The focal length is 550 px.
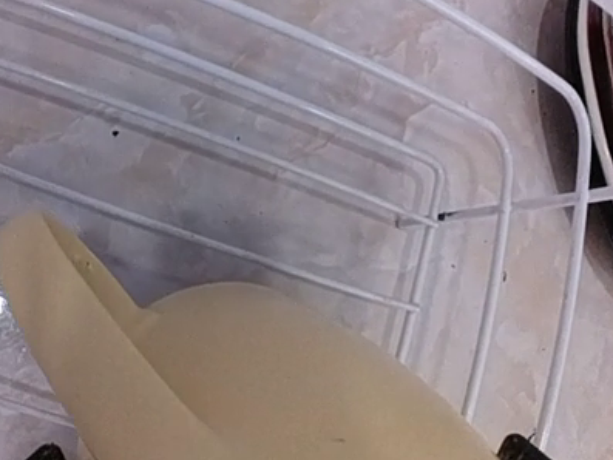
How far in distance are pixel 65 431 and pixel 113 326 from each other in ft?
0.34

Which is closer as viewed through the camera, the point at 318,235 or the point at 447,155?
the point at 318,235

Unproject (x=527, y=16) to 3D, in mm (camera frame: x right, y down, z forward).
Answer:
(115, -108, 250)

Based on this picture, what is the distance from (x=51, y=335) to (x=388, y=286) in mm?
141

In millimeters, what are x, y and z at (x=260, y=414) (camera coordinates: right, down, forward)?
(-5, 23, 64)

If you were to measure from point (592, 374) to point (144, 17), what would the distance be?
254 mm

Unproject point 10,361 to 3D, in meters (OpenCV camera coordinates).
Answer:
(-0.090, 0.041, 0.146)

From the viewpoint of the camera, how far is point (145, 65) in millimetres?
173

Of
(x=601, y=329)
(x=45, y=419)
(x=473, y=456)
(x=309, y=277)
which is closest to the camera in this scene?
(x=473, y=456)

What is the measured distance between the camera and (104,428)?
0.210 ft

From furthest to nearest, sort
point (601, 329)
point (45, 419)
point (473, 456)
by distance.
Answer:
point (601, 329) > point (45, 419) > point (473, 456)

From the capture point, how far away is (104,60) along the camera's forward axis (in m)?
0.17

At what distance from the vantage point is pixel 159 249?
169mm

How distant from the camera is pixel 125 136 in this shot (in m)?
0.17

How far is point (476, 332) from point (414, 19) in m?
0.13

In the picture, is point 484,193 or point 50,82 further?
point 484,193

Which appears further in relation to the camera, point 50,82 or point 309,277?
point 309,277

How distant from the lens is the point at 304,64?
19.6cm

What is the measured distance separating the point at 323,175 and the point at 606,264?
6.35 inches

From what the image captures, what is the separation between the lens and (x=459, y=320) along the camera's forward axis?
0.21 metres

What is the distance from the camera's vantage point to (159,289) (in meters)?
0.17

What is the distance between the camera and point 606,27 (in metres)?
0.20
